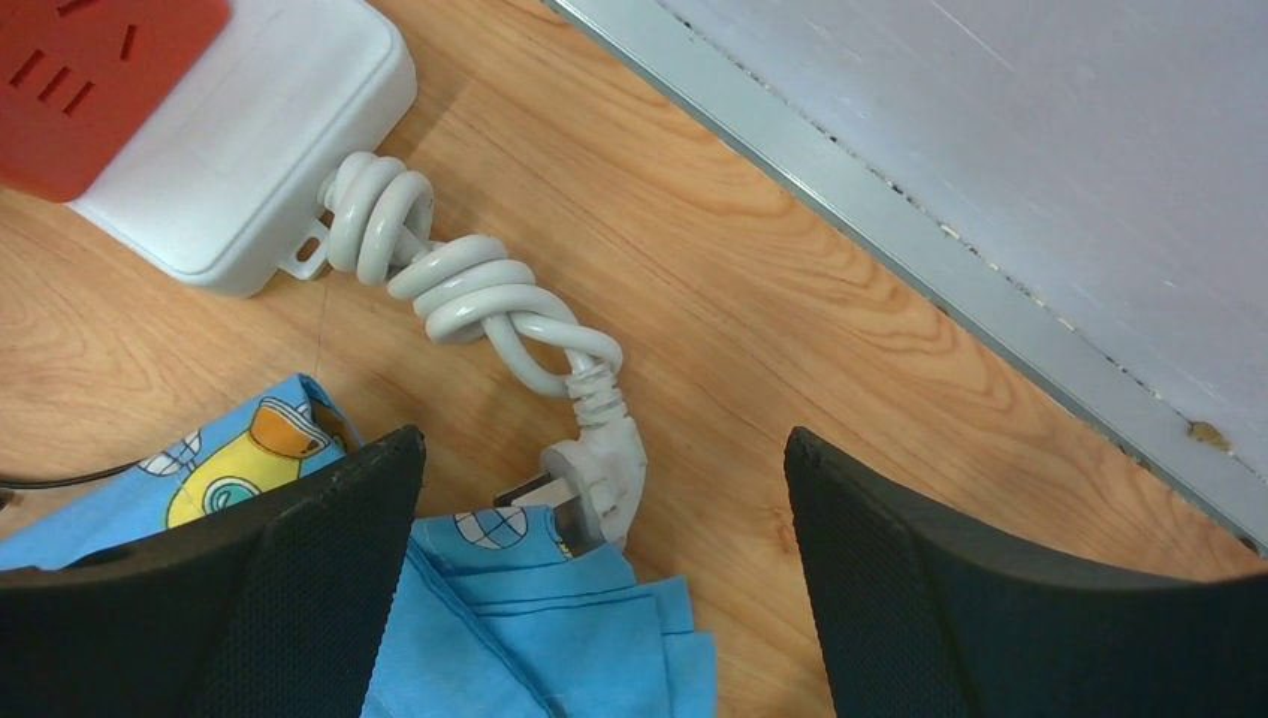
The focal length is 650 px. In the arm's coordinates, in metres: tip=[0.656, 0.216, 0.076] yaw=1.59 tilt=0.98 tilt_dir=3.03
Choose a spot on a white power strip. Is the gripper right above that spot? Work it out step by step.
White power strip: pixel (296, 90)
Going straight down, the gripper lands at: (592, 437)
Error right in the image ≈ -0.071 m
Error up in the image ≈ 0.080 m
Image right, in the arm's axes = (cos(yaw), sin(yaw)) = (cos(1.59), sin(1.59)) = (-0.019, 1.000)
Image up, in the arm's axes = (-sin(yaw), cos(yaw)) = (-1.000, -0.019)
Move = error right × image right + error up × image up = -0.071 × (-0.019, 1.000) + 0.080 × (-1.000, -0.019) = (-0.079, -0.073) m
Goal = tip + move = (0.656, 0.216) + (-0.079, -0.073) = (0.577, 0.143) m
Distance to move = √((-0.079)² + (-0.073)²) = 0.108 m
Lined up (within 0.02 m)? 0.108 ≥ 0.02, so no
